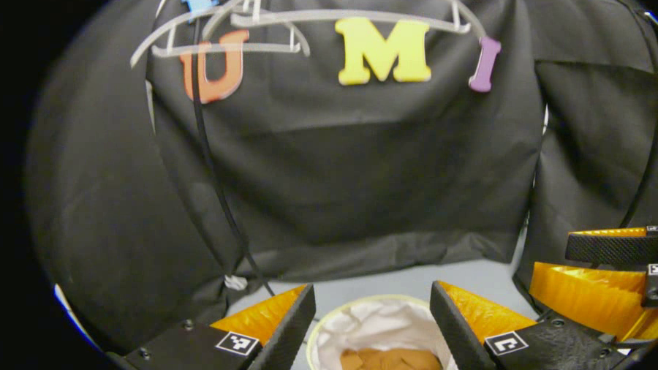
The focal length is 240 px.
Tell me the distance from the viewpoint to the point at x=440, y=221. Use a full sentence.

The distance from the camera to the point at x=440, y=221 is 39.4 inches.

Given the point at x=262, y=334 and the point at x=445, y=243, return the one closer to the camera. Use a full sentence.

Looking at the point at x=262, y=334 and the point at x=445, y=243, what sits nearer the lens is the point at x=262, y=334.

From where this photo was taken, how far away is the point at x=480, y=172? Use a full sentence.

The distance from the camera to the point at x=480, y=172 is 32.5 inches.

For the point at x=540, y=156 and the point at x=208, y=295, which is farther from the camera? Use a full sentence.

Ranking the point at x=540, y=156 and the point at x=208, y=295 by depth, the farther comes out as the point at x=208, y=295.

